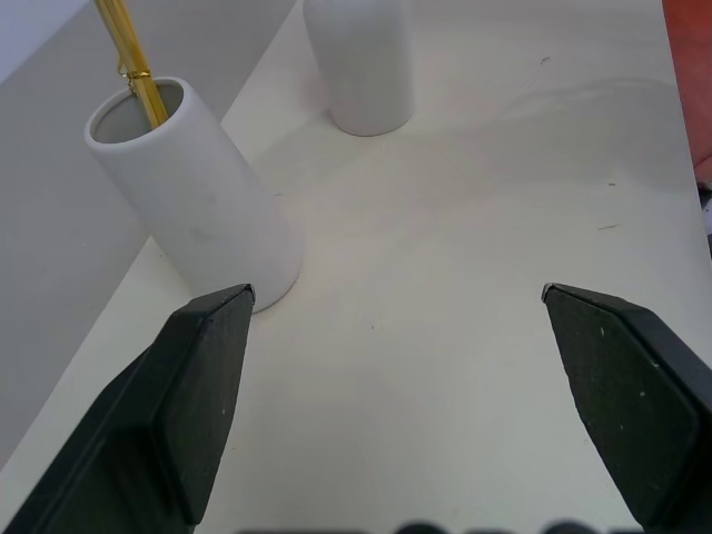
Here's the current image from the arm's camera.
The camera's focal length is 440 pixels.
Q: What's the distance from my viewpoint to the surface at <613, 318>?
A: about 3.0 in
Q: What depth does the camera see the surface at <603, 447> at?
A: about 3.2 in
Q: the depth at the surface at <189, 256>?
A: about 10.2 in
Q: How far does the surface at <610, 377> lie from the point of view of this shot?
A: about 3.0 in
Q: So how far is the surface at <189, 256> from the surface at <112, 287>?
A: about 5.4 in
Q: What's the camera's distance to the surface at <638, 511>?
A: about 2.8 in
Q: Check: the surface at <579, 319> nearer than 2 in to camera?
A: no
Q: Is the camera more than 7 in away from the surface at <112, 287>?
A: yes
